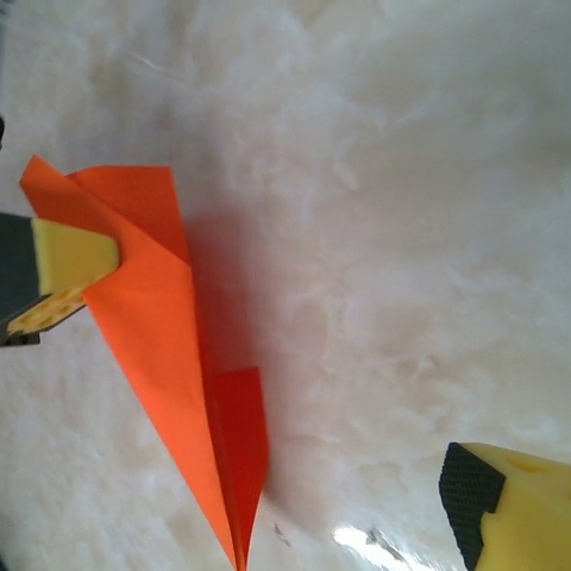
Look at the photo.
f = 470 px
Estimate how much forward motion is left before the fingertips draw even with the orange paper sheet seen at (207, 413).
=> 91 millimetres in the pointing direction.
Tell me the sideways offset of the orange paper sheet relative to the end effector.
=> Best guess: 4 millimetres left.
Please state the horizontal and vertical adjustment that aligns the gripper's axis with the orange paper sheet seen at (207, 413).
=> Move the gripper 4 millimetres left and 64 millimetres down.
